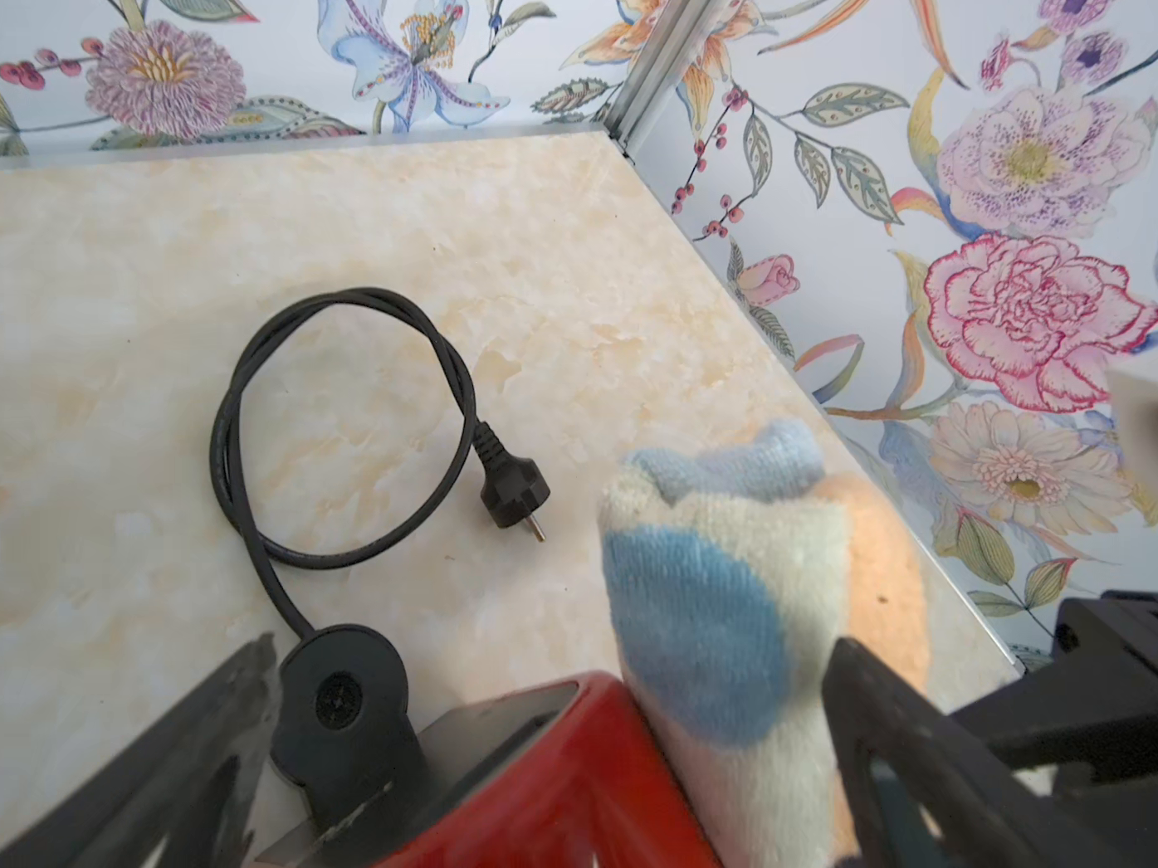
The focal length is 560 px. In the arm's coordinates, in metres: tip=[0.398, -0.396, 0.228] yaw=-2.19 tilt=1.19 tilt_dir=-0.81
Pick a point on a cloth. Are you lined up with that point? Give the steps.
Cloth: pixel (723, 606)
Going straight down, the gripper lands at: (359, 769)
Offset right in the image ≈ 0.025 m
Offset up in the image ≈ 0.009 m
Image right, in the arm's axes = (cos(yaw), sin(yaw)) = (cos(-2.19), sin(-2.19)) = (-0.580, -0.814)
Image up, in the arm's axes = (-sin(yaw), cos(yaw)) = (0.814, -0.580)
Move = offset right × image right + offset up × image up = 0.025 × (-0.580, -0.814) + 0.009 × (0.814, -0.580) = (-0.007, -0.026) m
New position = tip + move = (0.398, -0.396) + (-0.007, -0.026) = (0.391, -0.422) m
Distance to move = √((-0.007)² + (-0.026)²) = 0.027 m
Lined up (within 0.02 m)? 0.027 ≥ 0.02, so no
